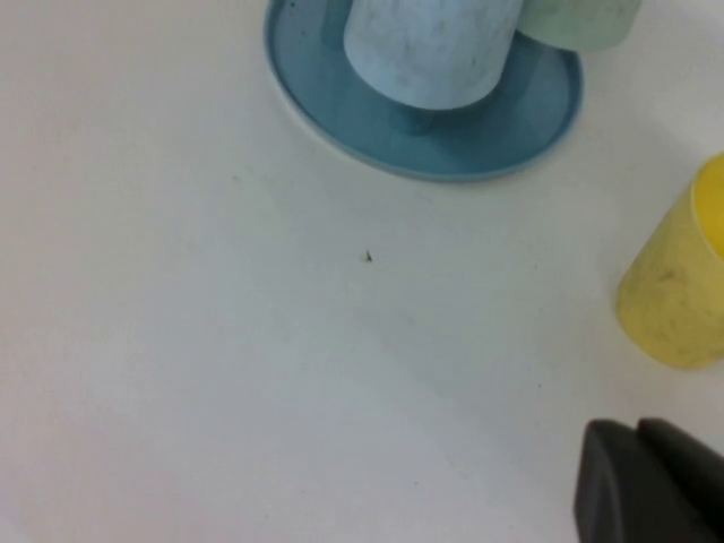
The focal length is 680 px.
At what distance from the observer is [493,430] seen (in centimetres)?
30.6

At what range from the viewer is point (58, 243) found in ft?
1.032

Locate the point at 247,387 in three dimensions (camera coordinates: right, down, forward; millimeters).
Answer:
(-49, 44, 297)

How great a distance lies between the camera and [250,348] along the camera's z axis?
1.002 ft

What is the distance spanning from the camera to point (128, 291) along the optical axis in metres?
0.309

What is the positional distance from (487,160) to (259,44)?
14.5cm

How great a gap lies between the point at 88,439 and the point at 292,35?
9.83 inches

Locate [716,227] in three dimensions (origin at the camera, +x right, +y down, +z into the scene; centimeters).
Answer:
(16.6, -2.7, 32.1)

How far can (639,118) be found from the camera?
415 mm

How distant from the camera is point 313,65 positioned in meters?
0.391

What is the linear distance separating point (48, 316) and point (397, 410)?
15.7cm

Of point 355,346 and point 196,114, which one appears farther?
point 196,114

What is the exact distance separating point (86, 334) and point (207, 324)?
5.1 cm

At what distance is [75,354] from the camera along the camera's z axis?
29.2 cm

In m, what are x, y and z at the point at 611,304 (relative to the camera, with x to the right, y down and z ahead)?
(0.127, 0.009, 0.347)

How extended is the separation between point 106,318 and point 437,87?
18.6 centimetres

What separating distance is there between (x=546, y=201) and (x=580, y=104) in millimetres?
81

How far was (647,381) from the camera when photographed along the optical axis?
33.0 cm

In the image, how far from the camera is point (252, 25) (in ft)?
1.312

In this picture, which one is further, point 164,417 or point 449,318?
point 449,318
